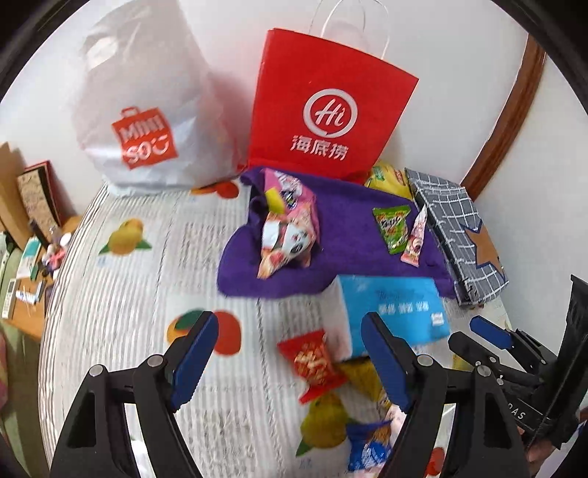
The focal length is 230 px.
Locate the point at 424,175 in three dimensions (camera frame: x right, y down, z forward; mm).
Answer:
(338, -201, 468)

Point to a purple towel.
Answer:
(349, 228)

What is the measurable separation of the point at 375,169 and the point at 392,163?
129 mm

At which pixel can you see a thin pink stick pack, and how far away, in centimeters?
(417, 239), 35.3 centimeters

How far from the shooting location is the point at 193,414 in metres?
0.17

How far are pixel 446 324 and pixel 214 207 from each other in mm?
372

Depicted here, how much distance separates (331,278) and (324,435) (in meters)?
0.18

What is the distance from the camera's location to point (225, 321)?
0.769 feet

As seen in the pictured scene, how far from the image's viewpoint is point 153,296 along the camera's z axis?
22.7 cm

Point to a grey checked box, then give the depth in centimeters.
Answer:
[459,228], 44.1 centimeters

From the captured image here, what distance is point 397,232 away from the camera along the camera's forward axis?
346mm

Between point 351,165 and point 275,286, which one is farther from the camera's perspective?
point 351,165

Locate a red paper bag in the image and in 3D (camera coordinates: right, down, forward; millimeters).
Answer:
(323, 110), at (52, -219, 289)

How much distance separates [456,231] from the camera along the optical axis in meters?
0.43

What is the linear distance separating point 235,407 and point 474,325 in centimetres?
26.5

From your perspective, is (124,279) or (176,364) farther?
(124,279)

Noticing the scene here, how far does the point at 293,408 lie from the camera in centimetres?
19.3

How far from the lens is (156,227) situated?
0.926 feet

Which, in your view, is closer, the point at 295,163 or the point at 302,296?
the point at 302,296

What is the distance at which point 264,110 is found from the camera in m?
0.28

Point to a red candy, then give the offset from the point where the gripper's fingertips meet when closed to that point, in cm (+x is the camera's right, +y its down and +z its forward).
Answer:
(312, 364), offset (2.3, 7.4, 7.5)

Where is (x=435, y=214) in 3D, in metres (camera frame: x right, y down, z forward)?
(0.291, -0.081, 0.379)

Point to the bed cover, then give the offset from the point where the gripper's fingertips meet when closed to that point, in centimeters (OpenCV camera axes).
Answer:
(129, 294), offset (-19.3, 1.3, 8.9)
